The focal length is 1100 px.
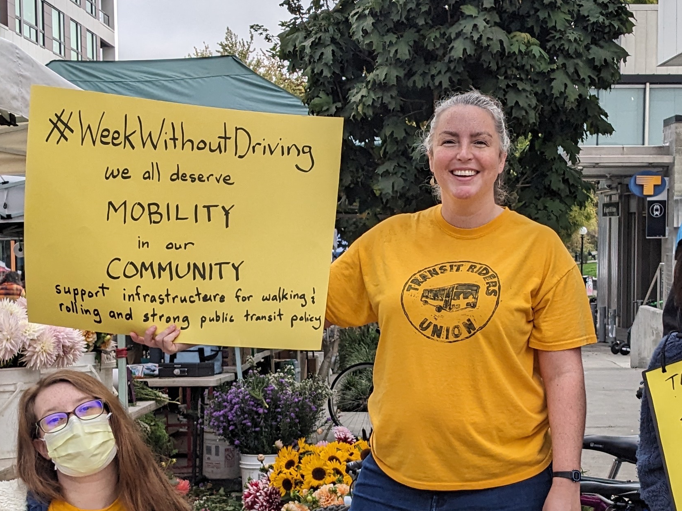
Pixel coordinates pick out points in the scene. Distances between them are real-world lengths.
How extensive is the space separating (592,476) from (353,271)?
9.25 feet

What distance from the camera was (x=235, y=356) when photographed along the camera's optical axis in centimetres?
863

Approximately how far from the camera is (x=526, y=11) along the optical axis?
38.5 ft

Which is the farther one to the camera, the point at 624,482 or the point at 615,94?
the point at 615,94

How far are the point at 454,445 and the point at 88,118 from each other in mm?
1272

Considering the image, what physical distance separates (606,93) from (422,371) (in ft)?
84.0

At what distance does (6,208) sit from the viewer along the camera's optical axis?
11.4 metres

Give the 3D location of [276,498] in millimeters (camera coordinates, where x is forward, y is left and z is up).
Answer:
(5692, 332, -1270)

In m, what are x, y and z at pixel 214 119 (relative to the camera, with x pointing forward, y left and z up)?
(3.00, 0.33, 0.36)

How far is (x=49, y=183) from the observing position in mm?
2887

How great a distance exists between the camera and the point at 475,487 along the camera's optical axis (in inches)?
107

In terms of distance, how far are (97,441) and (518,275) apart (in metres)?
1.10

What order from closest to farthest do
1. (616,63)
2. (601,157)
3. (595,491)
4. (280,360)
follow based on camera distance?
(595,491) → (280,360) → (616,63) → (601,157)

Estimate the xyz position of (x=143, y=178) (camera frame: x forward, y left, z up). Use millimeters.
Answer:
(2955, 515, 197)

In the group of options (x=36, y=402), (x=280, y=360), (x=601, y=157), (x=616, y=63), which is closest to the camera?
(x=36, y=402)

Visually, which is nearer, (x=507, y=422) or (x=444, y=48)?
(x=507, y=422)

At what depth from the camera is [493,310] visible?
8.90ft

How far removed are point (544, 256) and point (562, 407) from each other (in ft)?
1.29

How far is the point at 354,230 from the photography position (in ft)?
41.2

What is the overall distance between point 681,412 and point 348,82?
34.4 feet

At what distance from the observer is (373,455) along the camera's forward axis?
2907mm

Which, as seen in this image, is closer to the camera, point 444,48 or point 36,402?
point 36,402

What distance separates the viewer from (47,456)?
2.65 m
